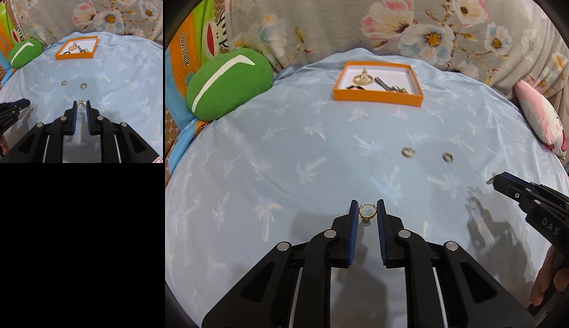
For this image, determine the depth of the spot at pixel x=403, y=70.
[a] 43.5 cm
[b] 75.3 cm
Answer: [a]
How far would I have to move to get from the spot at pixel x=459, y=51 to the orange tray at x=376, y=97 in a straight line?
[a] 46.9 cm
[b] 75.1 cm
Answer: [a]
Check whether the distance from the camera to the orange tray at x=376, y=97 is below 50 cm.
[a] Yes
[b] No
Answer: [a]
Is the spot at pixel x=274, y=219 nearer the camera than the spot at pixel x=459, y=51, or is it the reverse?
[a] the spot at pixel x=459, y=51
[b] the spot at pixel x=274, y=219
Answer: [b]
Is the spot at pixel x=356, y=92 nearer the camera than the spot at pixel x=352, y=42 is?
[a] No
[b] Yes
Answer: [b]
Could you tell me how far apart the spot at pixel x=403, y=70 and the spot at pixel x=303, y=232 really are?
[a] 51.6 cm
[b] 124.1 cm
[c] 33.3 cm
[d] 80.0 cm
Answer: [a]
